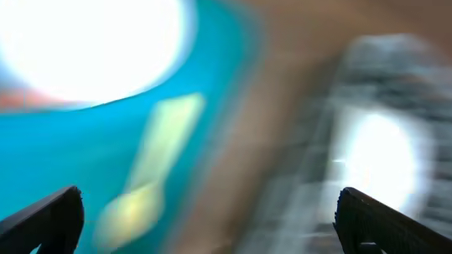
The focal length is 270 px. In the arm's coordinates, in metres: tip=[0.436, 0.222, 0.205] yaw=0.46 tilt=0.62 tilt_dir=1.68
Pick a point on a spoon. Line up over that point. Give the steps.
Spoon: pixel (148, 178)
Going straight down, the gripper lands at: (163, 161)
Error right in the picture ≈ -0.016 m
Error up in the picture ≈ -0.018 m
Picture right, in the arm's axes = (cos(yaw), sin(yaw)) = (cos(0.46), sin(0.46)) = (0.896, 0.444)
Picture up, in the arm's axes = (-sin(yaw), cos(yaw)) = (-0.444, 0.896)
Move = error right × picture right + error up × picture up = -0.016 × (0.896, 0.444) + (-0.018) × (-0.444, 0.896) = (-0.006, -0.023) m
Target = tip + move = (0.436, 0.222) + (-0.006, -0.023) = (0.430, 0.199) m
Distance to move = √((-0.006)² + (-0.023)²) = 0.024 m
Lined up to begin with (within 0.02 m)? 0.024 ≥ 0.02, so no
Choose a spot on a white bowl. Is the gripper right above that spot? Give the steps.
White bowl: pixel (379, 153)
Going straight down, the gripper lands at: (163, 161)
Error right in the picture ≈ 0.262 m
Error up in the picture ≈ 0.009 m
Picture right, in the arm's axes = (cos(yaw), sin(yaw)) = (cos(0.46), sin(0.46)) = (0.896, 0.444)
Picture up, in the arm's axes = (-sin(yaw), cos(yaw)) = (-0.444, 0.896)
Move = error right × picture right + error up × picture up = 0.262 × (0.896, 0.444) + 0.009 × (-0.444, 0.896) = (0.231, 0.124) m
Target = tip + move = (0.436, 0.222) + (0.231, 0.124) = (0.667, 0.346) m
Distance to move = √(0.231² + 0.124²) = 0.262 m
Lined up (within 0.02 m)? 0.262 ≥ 0.02, so no
